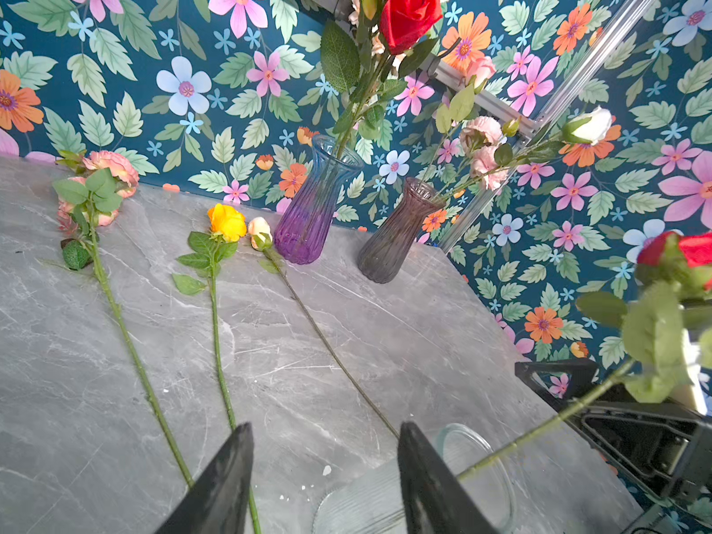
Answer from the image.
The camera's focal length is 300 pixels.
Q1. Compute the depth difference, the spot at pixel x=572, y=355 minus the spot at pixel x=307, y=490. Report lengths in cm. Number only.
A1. 44.4

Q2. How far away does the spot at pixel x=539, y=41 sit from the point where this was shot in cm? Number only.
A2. 72.1

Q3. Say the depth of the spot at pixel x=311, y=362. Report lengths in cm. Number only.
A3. 46.1

